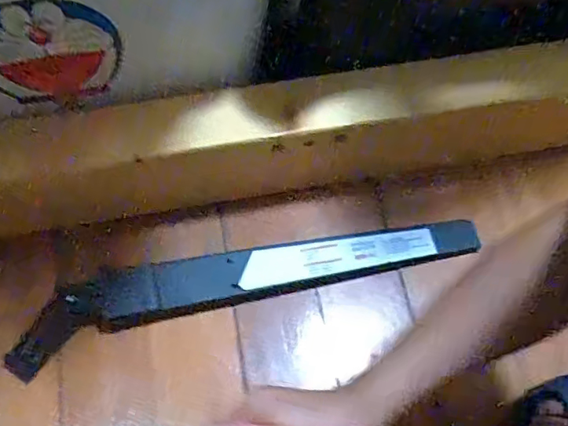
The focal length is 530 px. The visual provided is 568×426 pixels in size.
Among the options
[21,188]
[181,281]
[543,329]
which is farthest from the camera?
[181,281]

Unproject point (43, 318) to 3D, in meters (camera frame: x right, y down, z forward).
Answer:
(-0.237, 0.104, 0.496)

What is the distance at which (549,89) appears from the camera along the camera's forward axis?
1.943ft

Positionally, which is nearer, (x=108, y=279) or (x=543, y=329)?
(x=543, y=329)

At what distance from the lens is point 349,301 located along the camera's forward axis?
570 millimetres

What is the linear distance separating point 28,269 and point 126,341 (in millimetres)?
121

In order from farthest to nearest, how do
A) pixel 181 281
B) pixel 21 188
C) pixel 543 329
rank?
1. pixel 181 281
2. pixel 21 188
3. pixel 543 329

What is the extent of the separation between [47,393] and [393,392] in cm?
32.6

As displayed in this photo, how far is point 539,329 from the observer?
414mm

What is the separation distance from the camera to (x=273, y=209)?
61.2 centimetres

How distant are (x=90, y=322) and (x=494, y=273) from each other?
0.370m

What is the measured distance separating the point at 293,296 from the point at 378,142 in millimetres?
183

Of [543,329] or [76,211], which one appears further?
[76,211]

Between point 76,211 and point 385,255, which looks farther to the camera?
point 385,255

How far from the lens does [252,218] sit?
2.000ft

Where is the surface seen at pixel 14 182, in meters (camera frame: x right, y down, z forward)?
(-0.255, -0.029, 0.485)

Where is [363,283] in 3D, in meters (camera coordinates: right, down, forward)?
(0.082, 0.077, 0.571)

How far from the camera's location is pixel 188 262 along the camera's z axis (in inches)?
21.50

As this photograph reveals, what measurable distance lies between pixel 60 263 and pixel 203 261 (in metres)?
0.144

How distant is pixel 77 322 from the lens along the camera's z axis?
507 mm

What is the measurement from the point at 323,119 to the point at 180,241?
203mm

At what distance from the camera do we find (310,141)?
1.798 ft

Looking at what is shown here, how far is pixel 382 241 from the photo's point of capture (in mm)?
584
